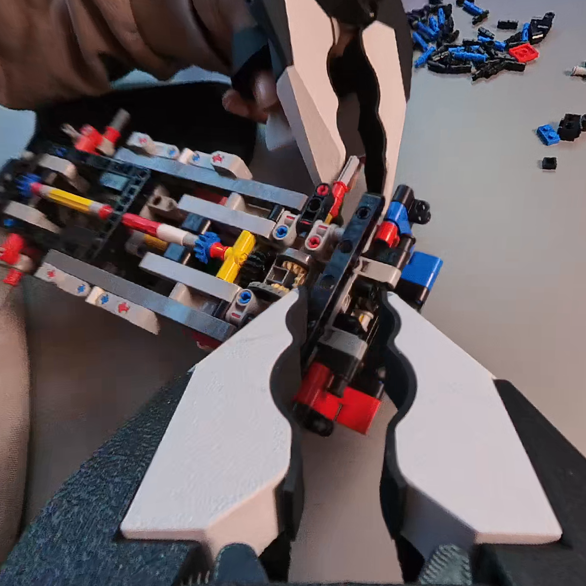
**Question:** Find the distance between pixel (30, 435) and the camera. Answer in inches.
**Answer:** 9.3 in.

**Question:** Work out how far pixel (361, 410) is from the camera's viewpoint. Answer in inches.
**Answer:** 5.7 in.

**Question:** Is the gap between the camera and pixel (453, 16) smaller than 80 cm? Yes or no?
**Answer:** Yes.

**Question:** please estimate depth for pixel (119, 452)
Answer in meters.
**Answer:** 0.078 m.

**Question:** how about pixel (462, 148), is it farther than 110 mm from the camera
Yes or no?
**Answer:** Yes.

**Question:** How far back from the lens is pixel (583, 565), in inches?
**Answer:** 2.0 in.

